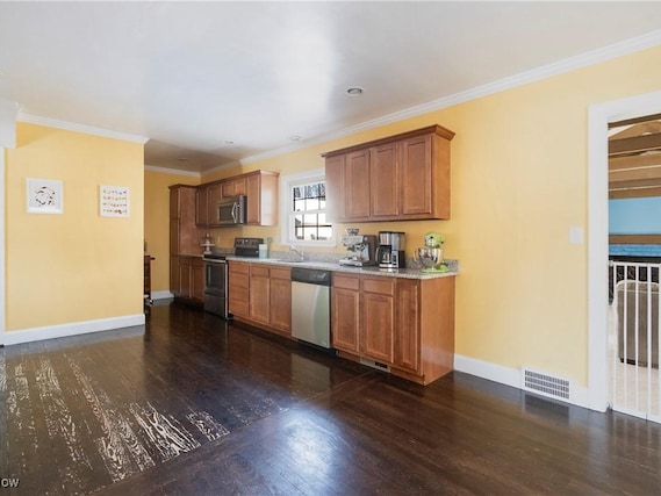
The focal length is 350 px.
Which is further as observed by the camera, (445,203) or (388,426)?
(445,203)

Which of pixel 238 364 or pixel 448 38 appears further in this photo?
pixel 238 364

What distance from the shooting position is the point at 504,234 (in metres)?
3.03

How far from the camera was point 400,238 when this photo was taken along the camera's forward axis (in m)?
3.68

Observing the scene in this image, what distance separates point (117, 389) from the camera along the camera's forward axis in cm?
279

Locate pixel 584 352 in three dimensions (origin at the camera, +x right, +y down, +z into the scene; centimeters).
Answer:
(189, 78, 262)

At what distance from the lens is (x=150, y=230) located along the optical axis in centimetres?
666

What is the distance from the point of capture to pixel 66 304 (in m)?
4.29

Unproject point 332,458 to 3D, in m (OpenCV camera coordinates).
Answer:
(0.01, 1.18, 1.95)

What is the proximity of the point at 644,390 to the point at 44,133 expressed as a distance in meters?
6.54

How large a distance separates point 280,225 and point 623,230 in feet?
23.7

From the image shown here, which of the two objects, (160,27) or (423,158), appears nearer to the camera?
(160,27)

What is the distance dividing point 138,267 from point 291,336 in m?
2.48

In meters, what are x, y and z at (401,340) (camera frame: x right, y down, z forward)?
(0.61, 0.81, 3.03)

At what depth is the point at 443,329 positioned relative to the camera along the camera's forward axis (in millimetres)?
3193

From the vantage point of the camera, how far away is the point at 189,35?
2.32 meters

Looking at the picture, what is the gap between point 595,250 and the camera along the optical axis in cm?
256

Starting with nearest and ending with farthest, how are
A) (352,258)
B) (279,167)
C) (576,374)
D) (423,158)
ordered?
1. (576,374)
2. (423,158)
3. (352,258)
4. (279,167)

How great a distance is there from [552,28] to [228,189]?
4.82m

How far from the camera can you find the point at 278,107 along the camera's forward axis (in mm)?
3616

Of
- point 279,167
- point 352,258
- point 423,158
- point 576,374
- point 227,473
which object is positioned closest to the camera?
point 227,473

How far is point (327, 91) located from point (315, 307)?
2.18 m

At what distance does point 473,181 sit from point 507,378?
175 centimetres
